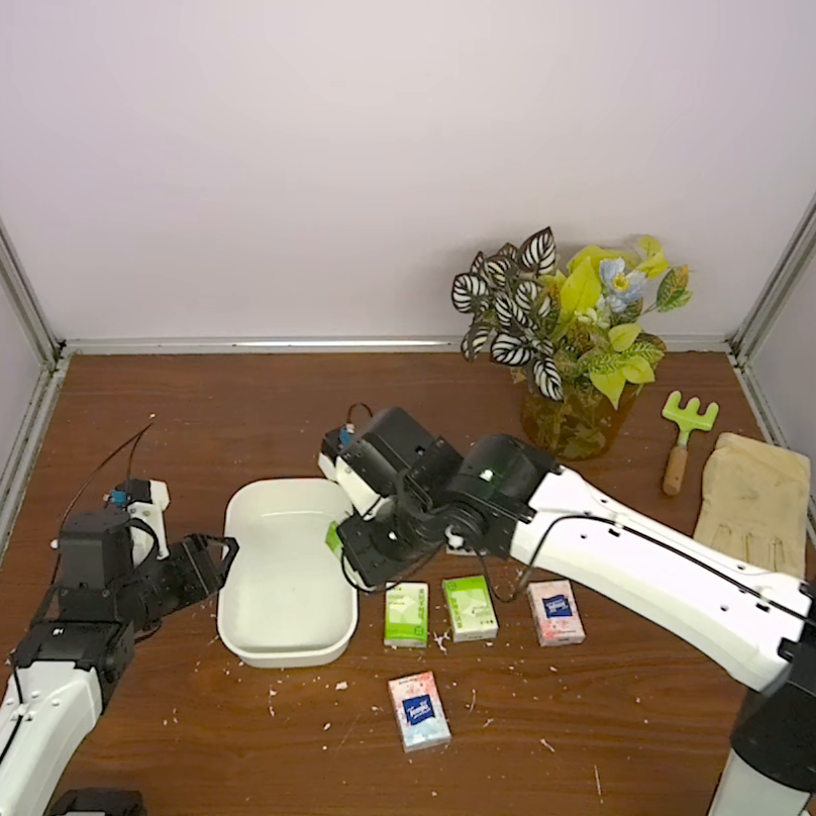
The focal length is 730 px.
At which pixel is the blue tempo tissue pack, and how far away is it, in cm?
(422, 717), 82.5 cm
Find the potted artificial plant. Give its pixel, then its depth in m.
(577, 340), 0.932 m
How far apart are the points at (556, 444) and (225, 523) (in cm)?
49.5
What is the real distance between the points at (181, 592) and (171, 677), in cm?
20.3
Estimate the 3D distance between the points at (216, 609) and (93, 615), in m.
0.23
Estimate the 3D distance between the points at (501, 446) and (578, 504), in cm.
7.1
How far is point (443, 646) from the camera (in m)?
0.90
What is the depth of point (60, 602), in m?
0.65
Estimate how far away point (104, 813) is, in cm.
65.2
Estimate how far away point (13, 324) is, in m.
1.19
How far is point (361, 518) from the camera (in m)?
0.68
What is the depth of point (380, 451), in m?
0.58
